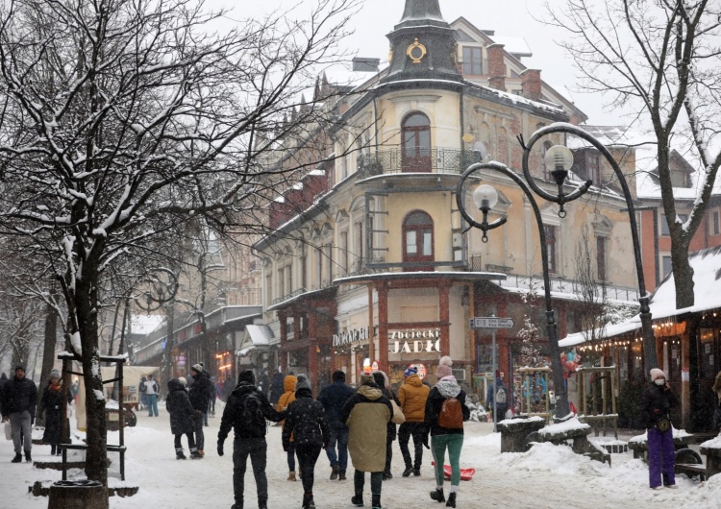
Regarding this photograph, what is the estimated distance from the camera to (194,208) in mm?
12922

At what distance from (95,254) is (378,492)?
4238 millimetres

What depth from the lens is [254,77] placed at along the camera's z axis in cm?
1320

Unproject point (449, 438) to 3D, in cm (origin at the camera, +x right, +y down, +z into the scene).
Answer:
(113, 233, 1445)

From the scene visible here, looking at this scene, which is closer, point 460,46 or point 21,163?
point 21,163

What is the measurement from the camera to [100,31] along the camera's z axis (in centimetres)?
1259

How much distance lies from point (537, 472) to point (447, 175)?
25.2 metres

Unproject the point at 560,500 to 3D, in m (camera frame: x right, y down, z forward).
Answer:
(2.54, 3.12, 14.44)

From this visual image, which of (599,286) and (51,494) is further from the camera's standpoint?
(599,286)

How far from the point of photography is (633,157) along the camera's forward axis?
55219mm

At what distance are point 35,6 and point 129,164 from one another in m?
2.19

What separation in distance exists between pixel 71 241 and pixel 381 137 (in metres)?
30.8

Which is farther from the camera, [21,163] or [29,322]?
[29,322]

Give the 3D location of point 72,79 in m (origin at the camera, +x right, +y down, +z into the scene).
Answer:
(-3.89, -2.37, 15.41)

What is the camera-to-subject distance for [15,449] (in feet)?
68.4

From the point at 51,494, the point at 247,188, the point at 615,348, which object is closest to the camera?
the point at 51,494

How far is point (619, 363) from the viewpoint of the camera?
30359 mm

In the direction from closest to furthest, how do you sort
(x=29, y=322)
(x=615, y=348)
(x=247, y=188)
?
(x=247, y=188) → (x=615, y=348) → (x=29, y=322)

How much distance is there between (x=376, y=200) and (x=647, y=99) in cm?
2117

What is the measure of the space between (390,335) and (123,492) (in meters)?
28.2

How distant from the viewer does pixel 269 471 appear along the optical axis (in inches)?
777

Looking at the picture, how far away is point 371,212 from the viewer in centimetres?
4259

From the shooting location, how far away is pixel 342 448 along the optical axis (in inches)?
690
